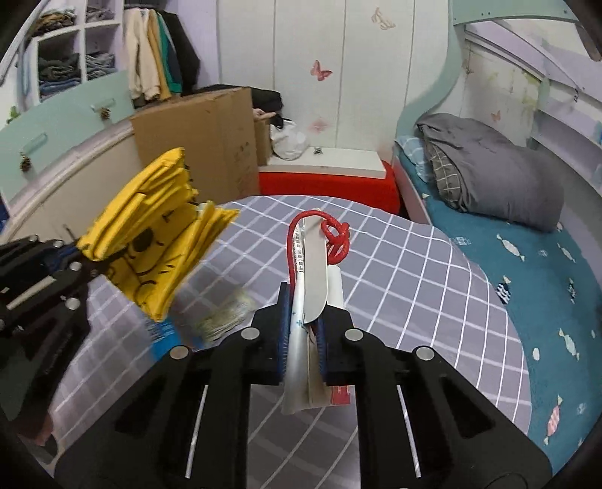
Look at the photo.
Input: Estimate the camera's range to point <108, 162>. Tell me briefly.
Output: About 63.3cm from the camera.
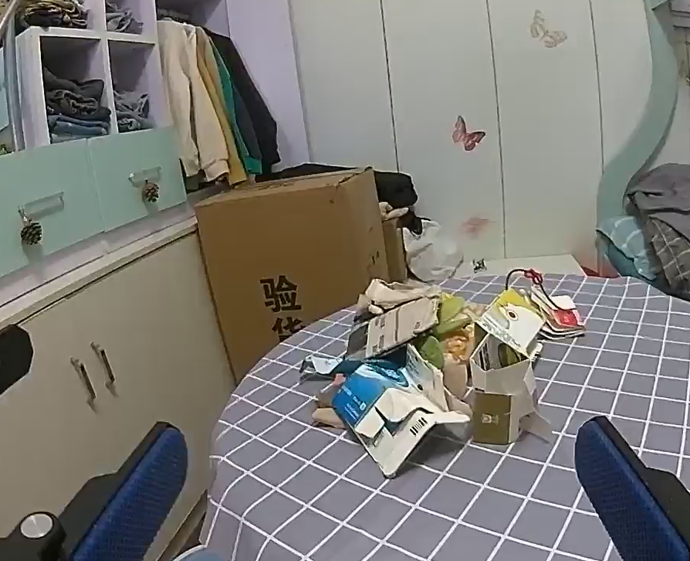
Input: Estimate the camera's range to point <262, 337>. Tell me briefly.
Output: About 133.3cm from the camera.
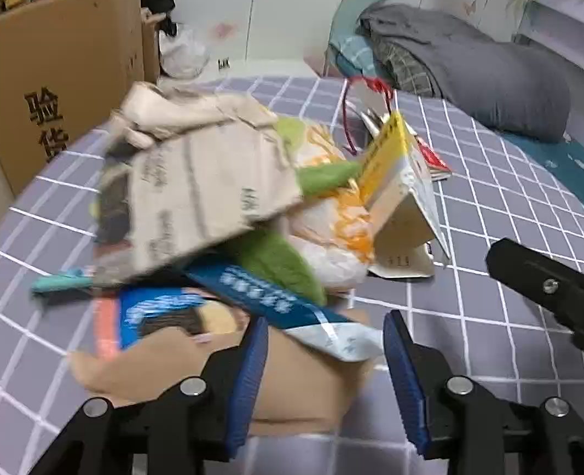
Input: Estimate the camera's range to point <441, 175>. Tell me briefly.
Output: About 26.7cm from the camera.
